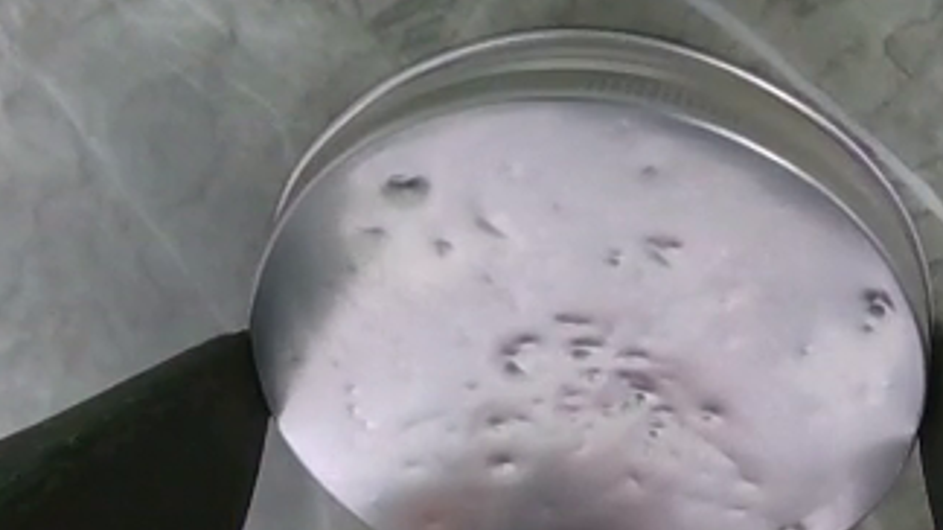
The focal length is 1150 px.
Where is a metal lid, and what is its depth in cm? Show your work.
Location: (592, 315)
Opposite edges: (256, 282), (922, 346)
Span in pixels = √((922 - 256)² + (346 - 282)²) = 669 px
Physical span ≈ 7.7 cm
Depth = focal length × physical span / span in pixels = 1150 × 7.7 / 669 = 13.2 cm
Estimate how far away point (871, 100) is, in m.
0.129
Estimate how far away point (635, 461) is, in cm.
14.3
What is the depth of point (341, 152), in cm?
12.6
